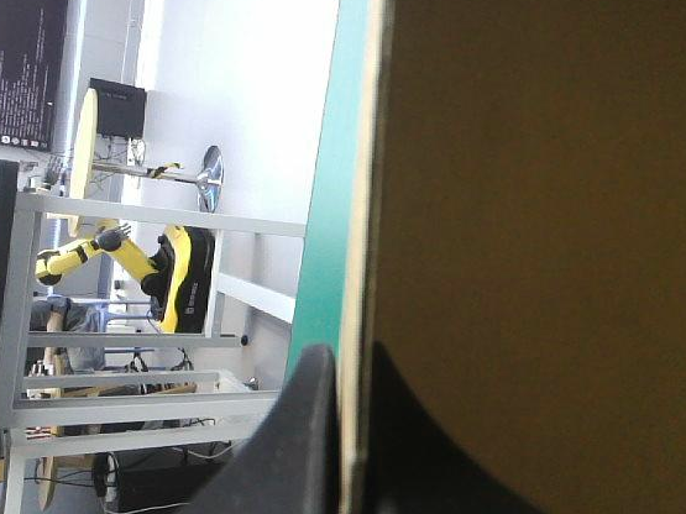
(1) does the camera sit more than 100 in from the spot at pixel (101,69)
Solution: Yes.
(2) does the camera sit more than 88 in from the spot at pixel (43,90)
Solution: Yes.
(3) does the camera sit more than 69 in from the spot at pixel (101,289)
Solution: Yes.
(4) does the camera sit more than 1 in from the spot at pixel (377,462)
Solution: Yes.
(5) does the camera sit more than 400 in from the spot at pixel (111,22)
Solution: No.
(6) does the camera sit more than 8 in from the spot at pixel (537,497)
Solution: No.
